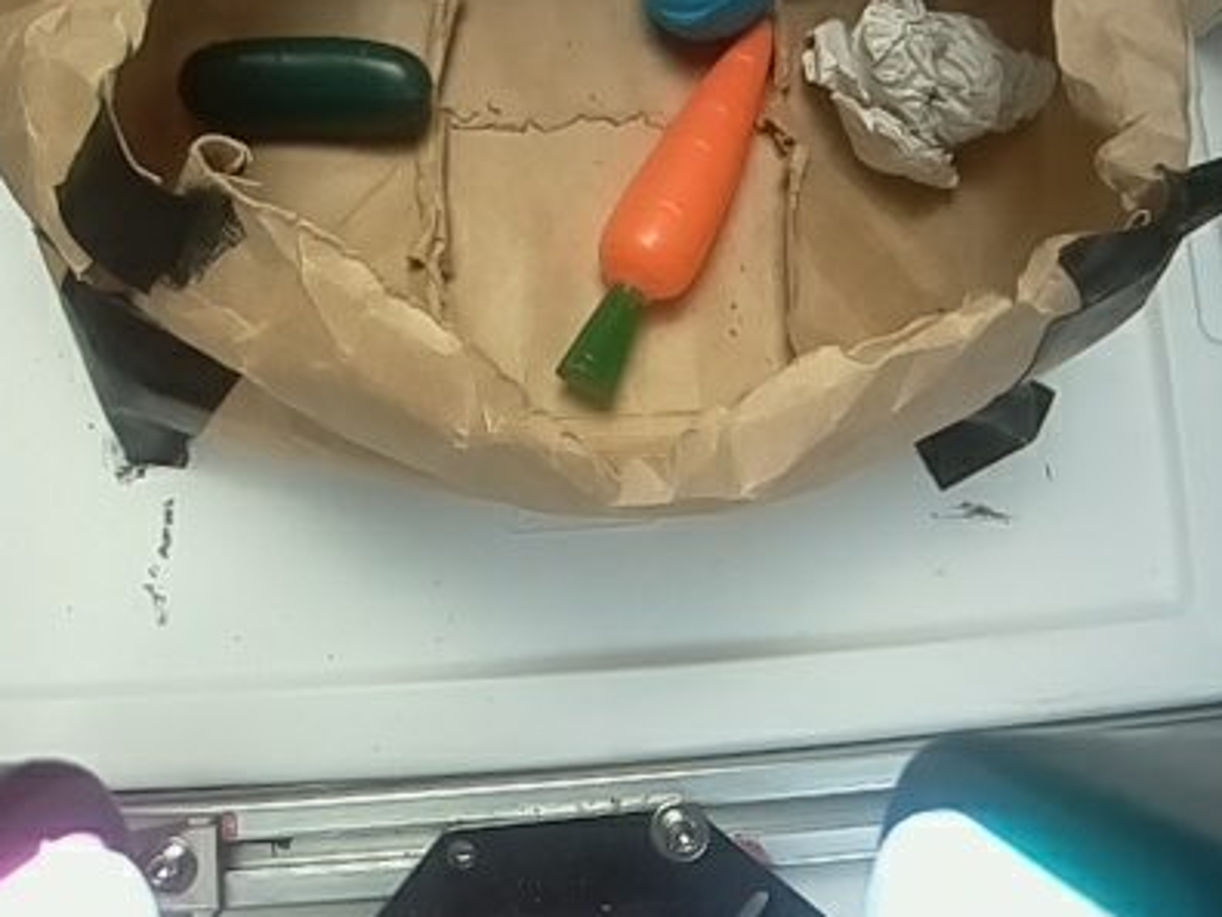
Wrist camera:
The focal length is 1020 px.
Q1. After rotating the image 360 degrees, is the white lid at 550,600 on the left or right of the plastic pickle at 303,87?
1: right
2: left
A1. 1

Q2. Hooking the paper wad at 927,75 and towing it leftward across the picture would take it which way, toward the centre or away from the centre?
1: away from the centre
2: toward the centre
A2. 2

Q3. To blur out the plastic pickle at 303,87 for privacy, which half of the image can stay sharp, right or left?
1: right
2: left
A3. 1

